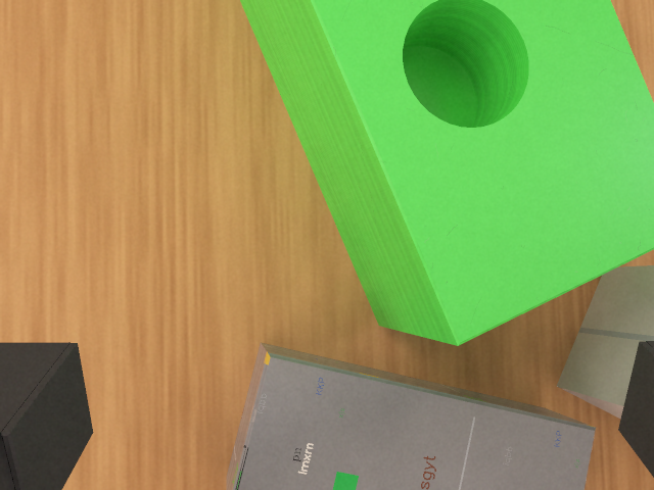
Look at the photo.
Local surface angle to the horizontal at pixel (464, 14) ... 90°
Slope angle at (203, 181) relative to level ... 0°
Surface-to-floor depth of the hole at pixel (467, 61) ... 2 cm
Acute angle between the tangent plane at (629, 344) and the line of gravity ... 0°
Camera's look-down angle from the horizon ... 79°
